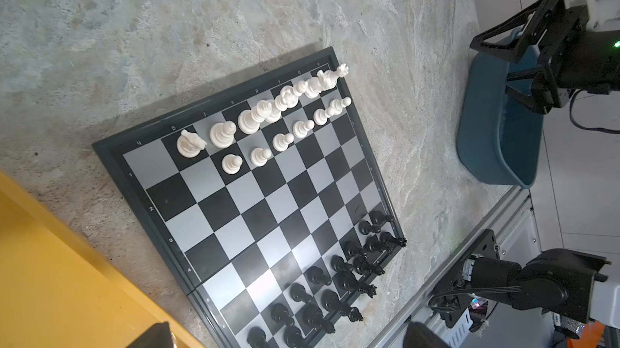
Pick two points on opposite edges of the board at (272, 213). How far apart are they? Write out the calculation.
Physical size ≈ 24.5 cm
Edge pixels: (173, 275), (372, 152)
Size in pixels = √((372 − 173)² + (275 − 152)²) = 234 px
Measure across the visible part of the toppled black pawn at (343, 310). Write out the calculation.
Physical size ≈ 4.5 cm
Edge pixels: (322, 295), (357, 320)
Size in pixels = √((357 − 322)² + (320 − 295)²) = 43 px
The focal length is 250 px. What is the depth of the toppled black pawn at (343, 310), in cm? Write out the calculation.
Distance from the camera = focal length × physical size / size in pixels = 250 × 4.5 / 43 = 26.2 cm
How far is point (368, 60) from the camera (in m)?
0.340
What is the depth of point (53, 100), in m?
0.181
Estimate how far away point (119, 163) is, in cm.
18.2
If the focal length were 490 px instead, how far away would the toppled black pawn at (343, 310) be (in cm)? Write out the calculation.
Distance from the camera = focal length × physical size / size in pixels = 490 × 4.5 / 43 = 51.3 cm
